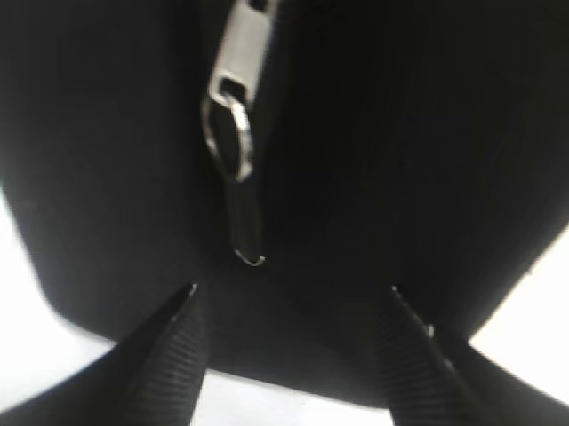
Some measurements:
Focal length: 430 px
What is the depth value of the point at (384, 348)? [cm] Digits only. 11.1
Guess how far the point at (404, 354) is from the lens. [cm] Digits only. 9.6
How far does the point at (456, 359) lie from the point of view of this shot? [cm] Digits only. 8.0
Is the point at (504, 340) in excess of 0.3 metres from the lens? No.
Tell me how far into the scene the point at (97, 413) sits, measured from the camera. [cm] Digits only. 6.3
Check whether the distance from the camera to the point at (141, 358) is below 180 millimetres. Yes.
